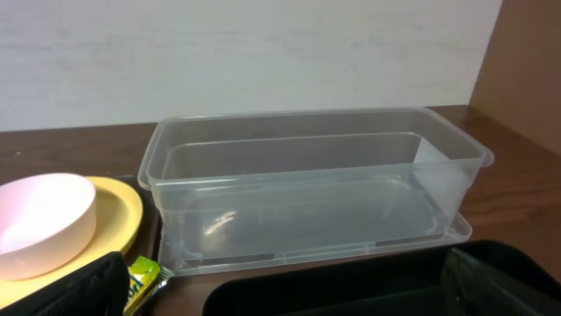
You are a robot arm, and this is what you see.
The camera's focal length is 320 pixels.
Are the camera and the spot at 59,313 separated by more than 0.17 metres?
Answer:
No.
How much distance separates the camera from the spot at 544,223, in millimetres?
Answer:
362 millimetres.
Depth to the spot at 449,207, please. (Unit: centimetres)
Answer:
32.5 centimetres.
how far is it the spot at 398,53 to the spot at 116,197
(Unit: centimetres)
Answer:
54.1 centimetres.
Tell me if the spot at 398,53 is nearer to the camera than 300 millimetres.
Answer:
No.
